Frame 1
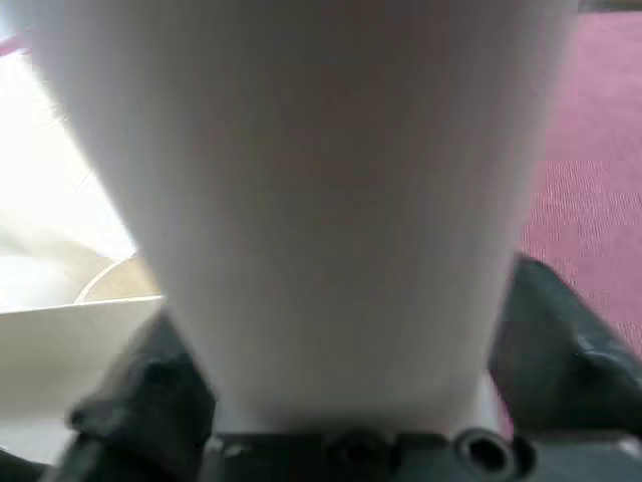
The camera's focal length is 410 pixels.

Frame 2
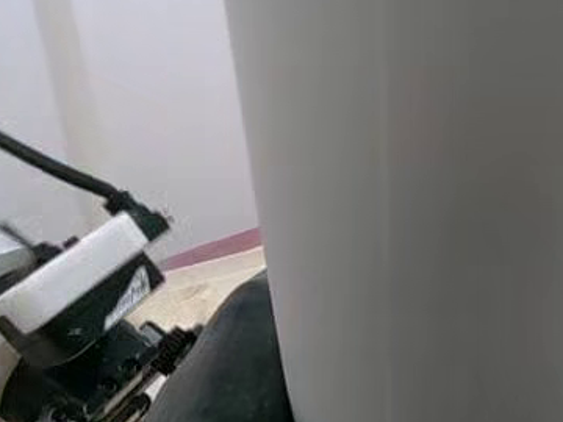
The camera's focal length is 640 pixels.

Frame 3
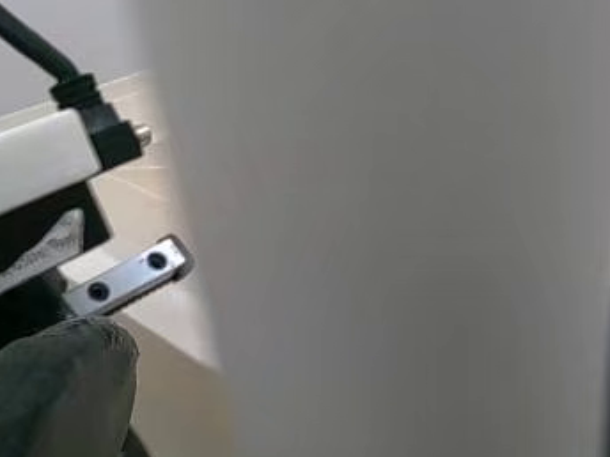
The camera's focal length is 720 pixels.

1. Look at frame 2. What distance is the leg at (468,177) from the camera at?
about 6.1 cm
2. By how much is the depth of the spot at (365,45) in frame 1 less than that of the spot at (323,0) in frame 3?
2.1 cm
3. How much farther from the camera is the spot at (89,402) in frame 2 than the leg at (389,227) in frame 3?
18.6 cm
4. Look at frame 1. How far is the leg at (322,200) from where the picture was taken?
about 5.1 cm
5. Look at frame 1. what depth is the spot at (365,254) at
about 6.3 cm
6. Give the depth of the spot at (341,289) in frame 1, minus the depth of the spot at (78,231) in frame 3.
-9.4 cm
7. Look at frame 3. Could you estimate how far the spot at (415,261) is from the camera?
about 6.7 cm
